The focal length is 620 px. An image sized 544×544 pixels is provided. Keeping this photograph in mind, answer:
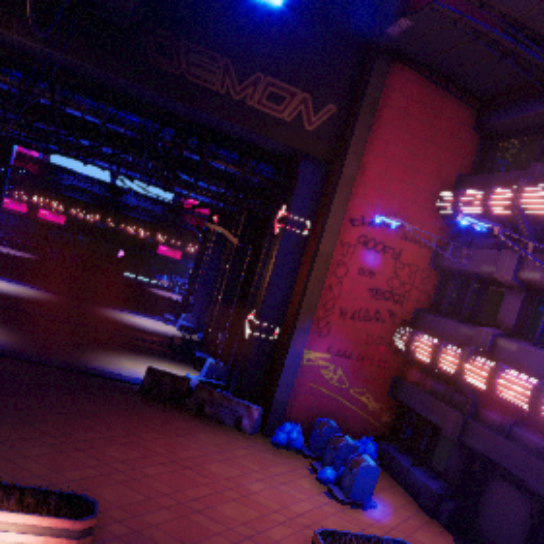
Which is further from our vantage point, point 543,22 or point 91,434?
point 91,434

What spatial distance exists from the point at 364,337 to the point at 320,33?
10031mm

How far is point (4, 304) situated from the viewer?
98.5ft

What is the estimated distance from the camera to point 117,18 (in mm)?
19071

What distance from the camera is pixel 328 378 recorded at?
20.4m

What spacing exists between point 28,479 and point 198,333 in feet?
83.0

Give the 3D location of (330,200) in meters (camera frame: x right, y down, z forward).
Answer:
(1.97, -2.15, 20.20)

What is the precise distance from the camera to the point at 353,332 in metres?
20.4

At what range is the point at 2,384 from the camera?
1839 centimetres

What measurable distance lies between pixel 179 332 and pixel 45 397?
62.5ft

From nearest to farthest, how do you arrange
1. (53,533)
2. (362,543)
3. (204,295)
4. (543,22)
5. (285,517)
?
(53,533)
(362,543)
(285,517)
(543,22)
(204,295)

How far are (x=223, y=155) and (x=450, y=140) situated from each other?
874 centimetres

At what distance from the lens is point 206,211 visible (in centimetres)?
5725

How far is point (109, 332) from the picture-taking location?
100 ft

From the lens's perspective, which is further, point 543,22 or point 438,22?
point 438,22

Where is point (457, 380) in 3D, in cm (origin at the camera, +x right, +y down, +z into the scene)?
(511, 299, 1616)

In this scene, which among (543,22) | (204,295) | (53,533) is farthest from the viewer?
(204,295)

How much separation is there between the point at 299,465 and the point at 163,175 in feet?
43.5

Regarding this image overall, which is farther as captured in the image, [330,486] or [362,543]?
[330,486]

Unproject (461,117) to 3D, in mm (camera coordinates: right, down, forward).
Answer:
(6351, -4992, 20639)

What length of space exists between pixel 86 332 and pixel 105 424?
508 inches

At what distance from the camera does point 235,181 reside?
26129 mm

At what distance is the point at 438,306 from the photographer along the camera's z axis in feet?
68.1
